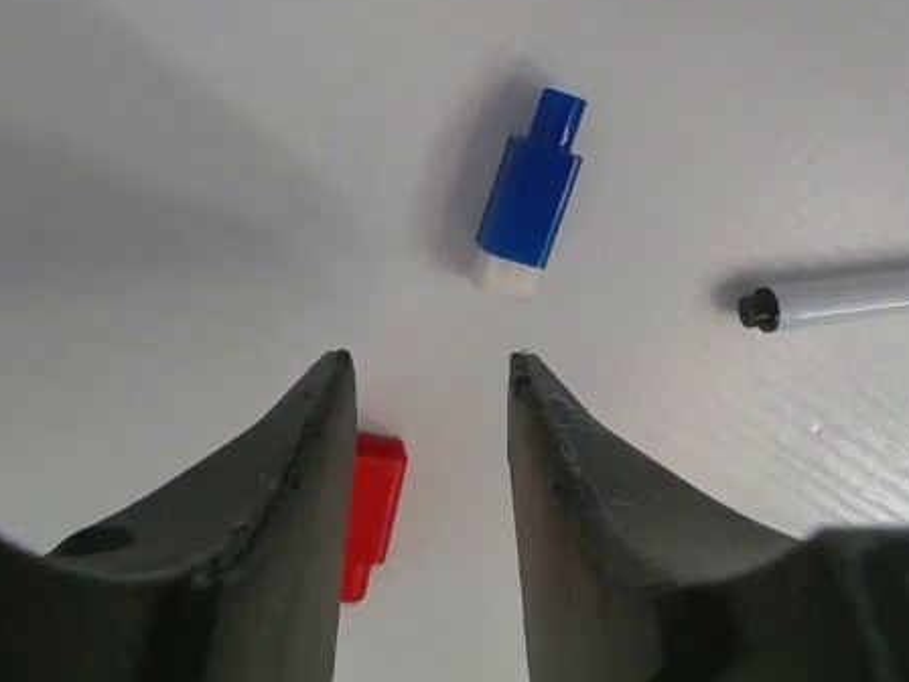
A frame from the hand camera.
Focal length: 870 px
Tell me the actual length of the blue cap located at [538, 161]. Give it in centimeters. About 3.3 cm.
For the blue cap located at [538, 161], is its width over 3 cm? no
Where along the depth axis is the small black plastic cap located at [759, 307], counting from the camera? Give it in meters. Depth: 0.182 m.
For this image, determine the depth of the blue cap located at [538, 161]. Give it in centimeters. Approximately 16.4 cm.
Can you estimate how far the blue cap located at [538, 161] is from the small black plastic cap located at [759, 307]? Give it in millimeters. Approximately 59 mm.
